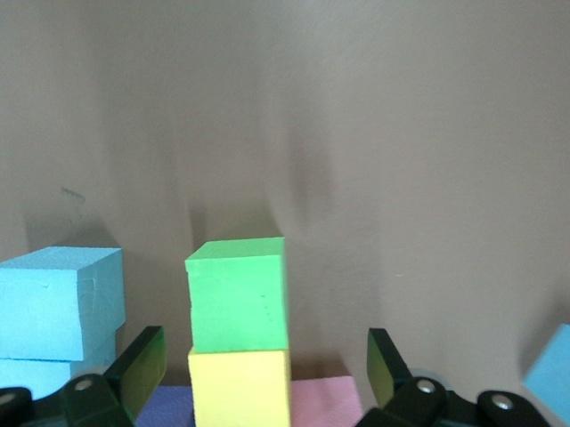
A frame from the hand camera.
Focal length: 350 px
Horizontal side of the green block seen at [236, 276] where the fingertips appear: right
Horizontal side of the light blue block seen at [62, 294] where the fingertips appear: right
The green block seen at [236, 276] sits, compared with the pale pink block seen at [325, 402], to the left in the photo.
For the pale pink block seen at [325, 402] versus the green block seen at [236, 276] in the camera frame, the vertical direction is down.
